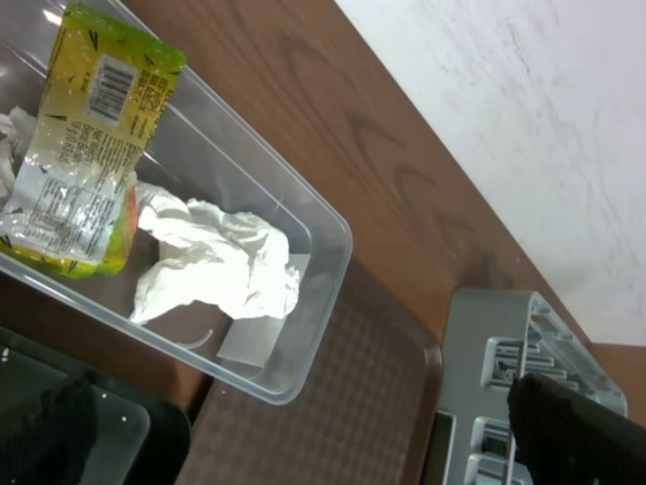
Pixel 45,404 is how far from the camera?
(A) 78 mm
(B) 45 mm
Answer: A
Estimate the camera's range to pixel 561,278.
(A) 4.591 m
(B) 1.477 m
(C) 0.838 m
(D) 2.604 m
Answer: C
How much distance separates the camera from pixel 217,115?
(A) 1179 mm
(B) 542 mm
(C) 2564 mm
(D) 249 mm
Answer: D
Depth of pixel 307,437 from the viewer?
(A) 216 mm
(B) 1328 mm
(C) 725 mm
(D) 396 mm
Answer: D
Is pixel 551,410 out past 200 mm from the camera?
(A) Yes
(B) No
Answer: B
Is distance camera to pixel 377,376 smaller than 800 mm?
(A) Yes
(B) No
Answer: A
